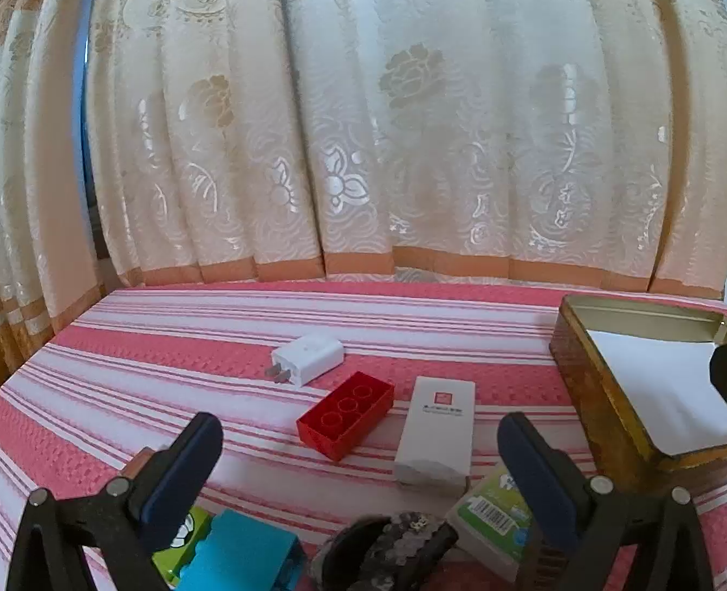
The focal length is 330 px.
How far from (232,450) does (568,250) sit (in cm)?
44.6

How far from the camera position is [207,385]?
0.25m

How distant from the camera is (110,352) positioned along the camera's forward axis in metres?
0.29

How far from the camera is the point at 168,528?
2.22 inches

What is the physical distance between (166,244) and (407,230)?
0.35 meters

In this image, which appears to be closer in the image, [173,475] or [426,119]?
[173,475]

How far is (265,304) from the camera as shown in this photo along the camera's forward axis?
38.2 centimetres

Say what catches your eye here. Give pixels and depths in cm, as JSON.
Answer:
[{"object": "striped cloth", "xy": [125, 384], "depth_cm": 24.3}]

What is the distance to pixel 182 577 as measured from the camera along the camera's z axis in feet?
0.27

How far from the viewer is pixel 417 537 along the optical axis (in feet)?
0.36

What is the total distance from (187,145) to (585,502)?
0.49m

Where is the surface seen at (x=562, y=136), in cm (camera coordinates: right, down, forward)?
(24.2, -19.9, 31.9)

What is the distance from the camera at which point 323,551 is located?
98 mm

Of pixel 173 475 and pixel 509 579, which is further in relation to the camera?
pixel 509 579

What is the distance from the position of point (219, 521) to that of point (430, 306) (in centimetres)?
30.2

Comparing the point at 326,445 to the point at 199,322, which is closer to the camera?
the point at 326,445

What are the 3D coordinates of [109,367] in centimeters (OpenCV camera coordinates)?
(-26.6, 7.0, 26.6)

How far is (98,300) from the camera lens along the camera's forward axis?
0.44 m
